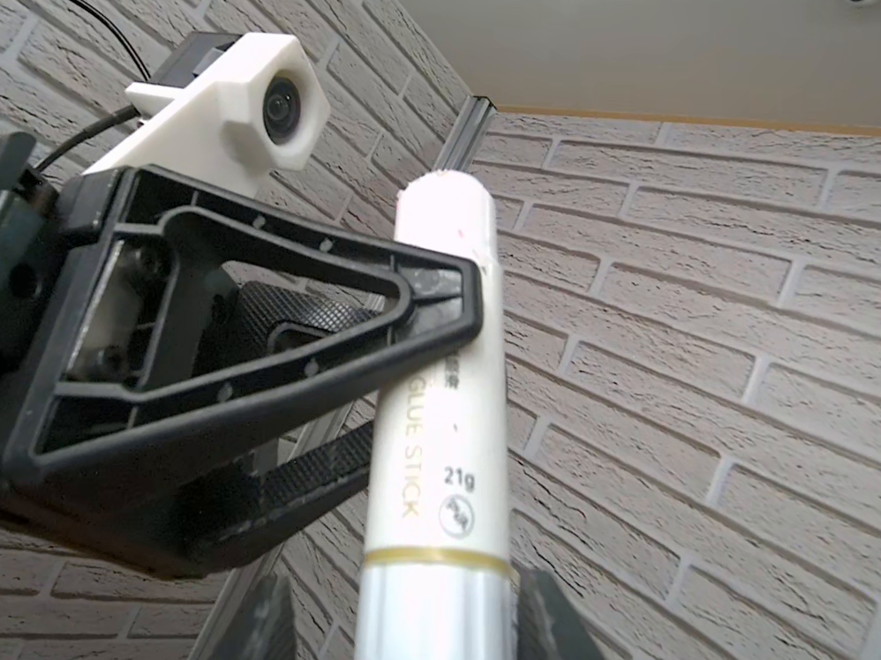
Input: What tool-frame translation puts the tip on the white glue stick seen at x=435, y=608?
Output: right: 3 mm, then up: 6 mm, then back: 4 mm
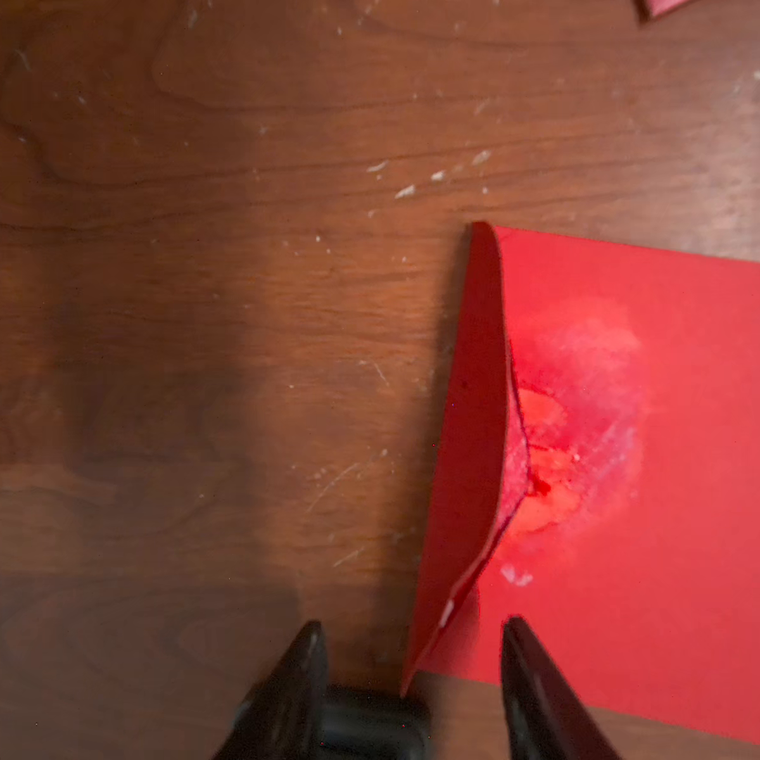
Input: What tool-frame translation puts the tip on the red envelope seen at x=700, y=415?
Output: right: 92 mm, then up: 19 mm, then forward: 59 mm
